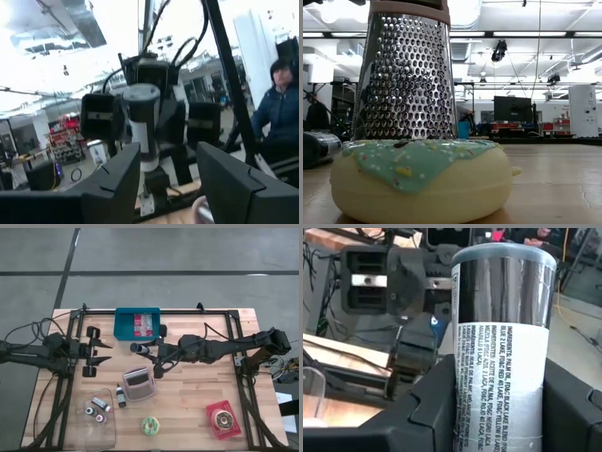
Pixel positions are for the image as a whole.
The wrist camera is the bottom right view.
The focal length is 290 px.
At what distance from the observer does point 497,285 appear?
0.077 m

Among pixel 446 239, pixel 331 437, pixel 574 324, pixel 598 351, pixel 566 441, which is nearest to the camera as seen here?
pixel 331 437

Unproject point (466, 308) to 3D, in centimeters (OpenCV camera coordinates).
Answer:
(0.4, -0.9, 8.2)

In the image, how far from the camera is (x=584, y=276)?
16.119 feet

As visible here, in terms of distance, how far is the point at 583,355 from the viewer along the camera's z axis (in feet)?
11.610

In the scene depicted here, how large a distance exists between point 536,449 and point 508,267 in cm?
4.9

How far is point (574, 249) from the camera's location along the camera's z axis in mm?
4708

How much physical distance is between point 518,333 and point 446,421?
29mm

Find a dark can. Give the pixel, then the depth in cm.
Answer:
[497,354], 7.7 cm

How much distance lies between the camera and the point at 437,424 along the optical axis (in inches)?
2.55

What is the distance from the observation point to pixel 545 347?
0.273 feet

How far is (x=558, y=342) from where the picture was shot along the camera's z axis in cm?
363.6

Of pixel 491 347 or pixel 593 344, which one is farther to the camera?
pixel 593 344

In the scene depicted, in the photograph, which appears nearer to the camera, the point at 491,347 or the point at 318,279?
the point at 491,347

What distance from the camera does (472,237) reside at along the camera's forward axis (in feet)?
0.901

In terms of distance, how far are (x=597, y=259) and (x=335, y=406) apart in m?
5.269

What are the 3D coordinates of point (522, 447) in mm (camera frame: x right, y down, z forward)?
(18, 28, 76)

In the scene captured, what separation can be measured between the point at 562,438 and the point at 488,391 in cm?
2.1
